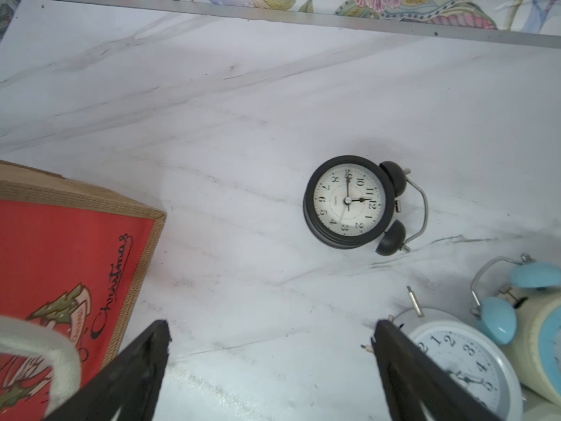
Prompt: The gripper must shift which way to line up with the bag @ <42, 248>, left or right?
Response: Should be left.

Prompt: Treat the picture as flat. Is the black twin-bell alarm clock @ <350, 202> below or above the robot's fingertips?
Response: The black twin-bell alarm clock @ <350, 202> appears above the robot's fingertips in the picture.

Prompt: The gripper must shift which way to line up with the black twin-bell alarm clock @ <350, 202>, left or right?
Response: Should be right.

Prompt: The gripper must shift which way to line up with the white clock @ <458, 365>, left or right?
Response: Should be right.

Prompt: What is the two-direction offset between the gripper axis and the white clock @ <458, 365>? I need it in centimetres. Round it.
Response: It's 15 cm right and 11 cm down in the gripper's frame.

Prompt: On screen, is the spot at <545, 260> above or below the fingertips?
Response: In the picture, the spot at <545, 260> is above the fingertips.

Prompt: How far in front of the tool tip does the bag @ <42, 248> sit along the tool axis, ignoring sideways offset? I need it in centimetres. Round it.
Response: The bag @ <42, 248>: 8 cm.

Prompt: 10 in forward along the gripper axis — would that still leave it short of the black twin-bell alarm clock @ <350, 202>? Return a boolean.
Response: False

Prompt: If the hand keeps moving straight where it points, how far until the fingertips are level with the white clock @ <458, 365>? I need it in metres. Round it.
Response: 0.05 m.

